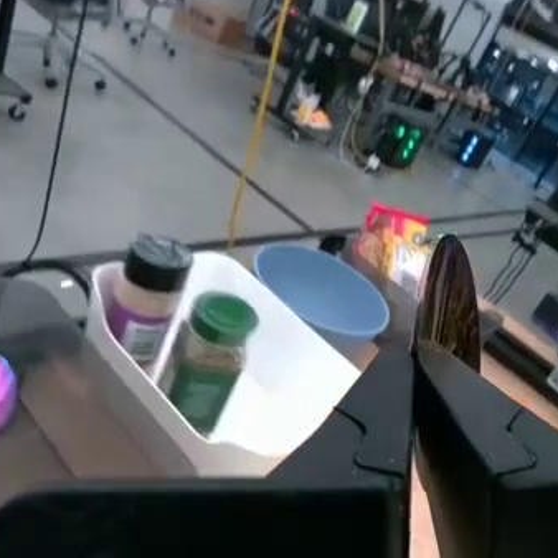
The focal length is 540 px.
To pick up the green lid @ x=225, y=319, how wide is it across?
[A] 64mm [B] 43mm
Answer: B
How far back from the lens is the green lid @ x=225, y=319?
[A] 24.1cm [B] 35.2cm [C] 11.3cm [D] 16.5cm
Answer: B
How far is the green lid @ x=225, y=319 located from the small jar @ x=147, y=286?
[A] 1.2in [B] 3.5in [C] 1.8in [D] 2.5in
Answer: D
